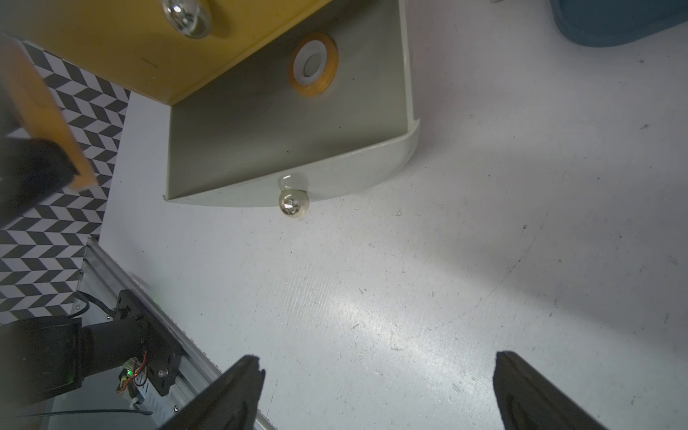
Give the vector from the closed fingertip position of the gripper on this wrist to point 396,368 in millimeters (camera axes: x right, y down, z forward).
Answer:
(27, 62, 105)

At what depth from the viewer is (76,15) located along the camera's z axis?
128mm

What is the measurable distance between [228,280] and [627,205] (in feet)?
1.193

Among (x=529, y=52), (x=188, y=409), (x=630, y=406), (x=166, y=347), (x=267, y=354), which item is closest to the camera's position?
(x=188, y=409)

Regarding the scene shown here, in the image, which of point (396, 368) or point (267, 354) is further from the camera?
point (267, 354)

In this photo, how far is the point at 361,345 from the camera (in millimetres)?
214

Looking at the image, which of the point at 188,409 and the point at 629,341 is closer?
the point at 188,409

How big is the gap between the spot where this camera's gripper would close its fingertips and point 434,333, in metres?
0.113

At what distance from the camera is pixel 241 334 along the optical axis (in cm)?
27.7

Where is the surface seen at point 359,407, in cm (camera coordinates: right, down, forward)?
(0.2, 15.1, 21.1)

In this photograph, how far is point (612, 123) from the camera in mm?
152

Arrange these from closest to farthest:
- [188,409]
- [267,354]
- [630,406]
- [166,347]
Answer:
[188,409] → [630,406] → [267,354] → [166,347]

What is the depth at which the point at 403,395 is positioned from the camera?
19.6 centimetres

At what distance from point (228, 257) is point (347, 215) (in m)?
0.172

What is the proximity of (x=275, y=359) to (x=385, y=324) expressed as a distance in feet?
0.433

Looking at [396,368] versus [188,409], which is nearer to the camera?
[188,409]

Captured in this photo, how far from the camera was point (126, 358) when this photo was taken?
35.3 centimetres

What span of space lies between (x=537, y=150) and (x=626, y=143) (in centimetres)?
4.5

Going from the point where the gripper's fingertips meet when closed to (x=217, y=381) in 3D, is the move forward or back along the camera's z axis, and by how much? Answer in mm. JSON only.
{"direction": "back", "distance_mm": 18}

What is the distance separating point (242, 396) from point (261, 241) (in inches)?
8.27

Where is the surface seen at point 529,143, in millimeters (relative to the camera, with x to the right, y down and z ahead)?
(122, -53, 171)

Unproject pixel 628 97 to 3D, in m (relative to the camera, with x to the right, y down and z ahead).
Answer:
(0.169, -0.074, 0.150)

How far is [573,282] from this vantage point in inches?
6.08

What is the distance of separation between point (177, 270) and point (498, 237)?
0.401m

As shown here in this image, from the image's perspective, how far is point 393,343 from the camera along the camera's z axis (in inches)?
7.95

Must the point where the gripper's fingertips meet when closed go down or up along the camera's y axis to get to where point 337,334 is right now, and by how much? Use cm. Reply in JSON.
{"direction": "down", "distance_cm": 4.6}

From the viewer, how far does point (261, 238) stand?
27.5 cm
